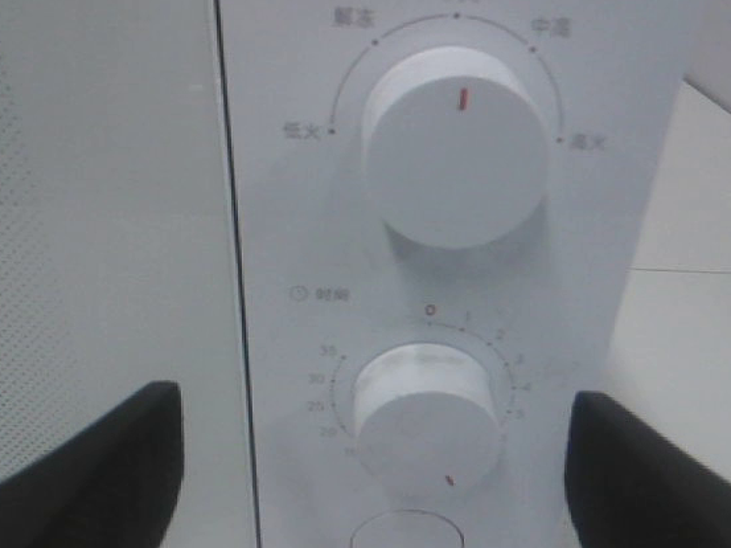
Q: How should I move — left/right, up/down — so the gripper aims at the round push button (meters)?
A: 0.009 meters to the right; 0.084 meters down
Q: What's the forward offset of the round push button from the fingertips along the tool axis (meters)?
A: 0.061 meters
